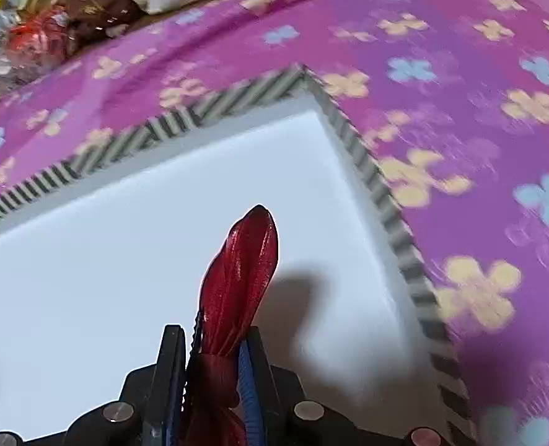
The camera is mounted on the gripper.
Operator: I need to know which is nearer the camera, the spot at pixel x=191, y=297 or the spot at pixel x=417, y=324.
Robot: The spot at pixel x=417, y=324, I think.
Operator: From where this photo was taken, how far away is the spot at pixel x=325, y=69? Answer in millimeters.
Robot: It's roughly 294 millimeters from the lens.
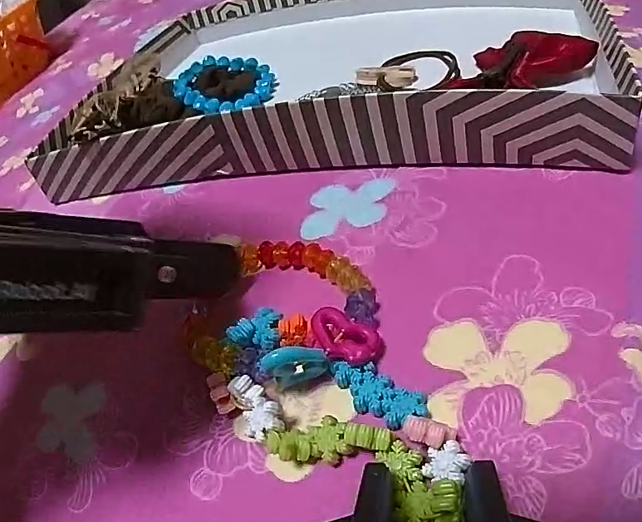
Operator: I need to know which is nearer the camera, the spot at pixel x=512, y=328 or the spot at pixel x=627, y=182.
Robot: The spot at pixel x=512, y=328, I think.
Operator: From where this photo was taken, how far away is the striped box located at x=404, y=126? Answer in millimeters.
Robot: It's roughly 205 millimeters from the lens.
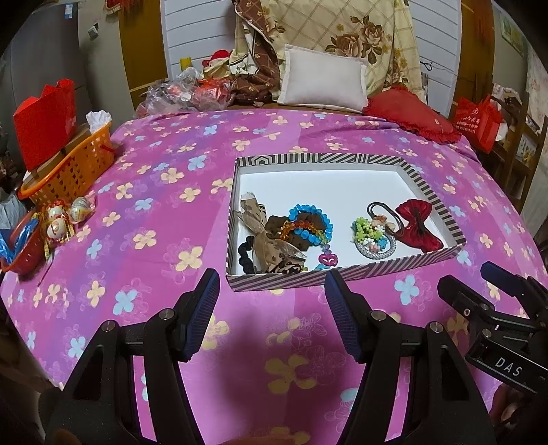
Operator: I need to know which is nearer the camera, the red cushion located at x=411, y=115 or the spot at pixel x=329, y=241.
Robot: The spot at pixel x=329, y=241, I think.
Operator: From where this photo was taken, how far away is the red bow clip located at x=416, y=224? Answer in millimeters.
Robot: It's roughly 262 millimeters from the lens.
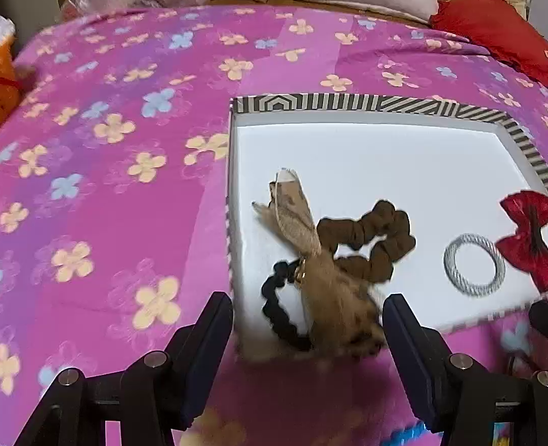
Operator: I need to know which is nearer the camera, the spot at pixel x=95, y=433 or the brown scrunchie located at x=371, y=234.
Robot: The spot at pixel x=95, y=433, I think.
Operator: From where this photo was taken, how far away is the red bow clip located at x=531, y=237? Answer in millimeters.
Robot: It's roughly 215 millimeters from the lens.
